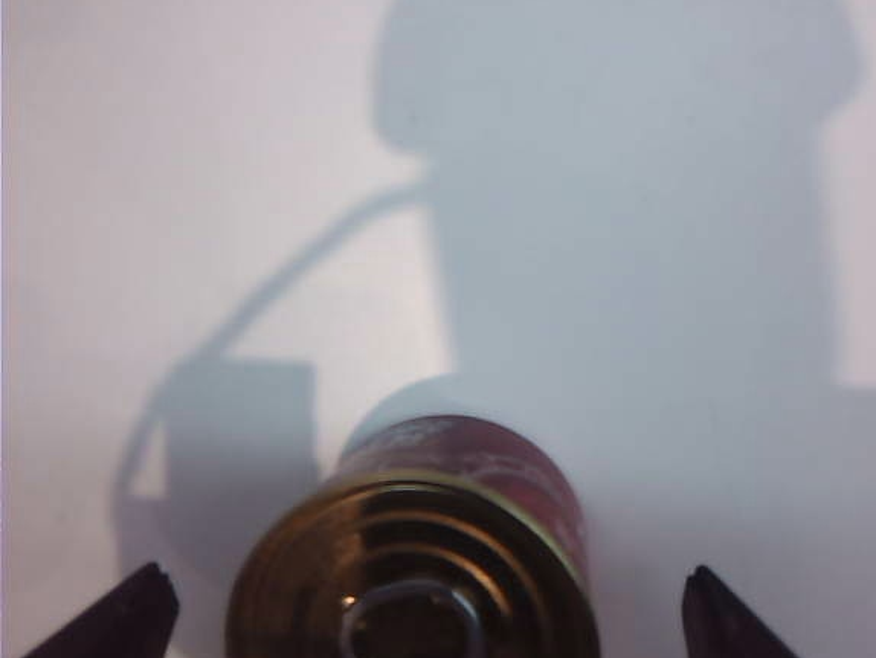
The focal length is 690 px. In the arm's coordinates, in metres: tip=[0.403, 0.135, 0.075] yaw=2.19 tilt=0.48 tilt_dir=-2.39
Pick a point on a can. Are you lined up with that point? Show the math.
Can: at (429, 571)
Spot straight below the gripper: (433, 589)
Offset right in the picture ≈ 0.000 m
Offset up in the picture ≈ 0.002 m
Picture right, in the arm's axes = (cos(yaw), sin(yaw)) = (cos(2.19), sin(2.19)) = (-0.580, 0.814)
Picture up, in the arm's axes = (-sin(yaw), cos(yaw)) = (-0.814, -0.580)
Move = offset right × picture right + offset up × picture up = 0.000 × (-0.580, 0.814) + 0.002 × (-0.814, -0.580) = (-0.002, -0.001) m
New position = tip + move = (0.403, 0.135) + (-0.002, -0.001) = (0.401, 0.134) m
Distance to move = √((-0.002)² + (-0.001)²) = 0.002 m
Lined up (within 0.02 m)? 0.002 < 0.02, so yes
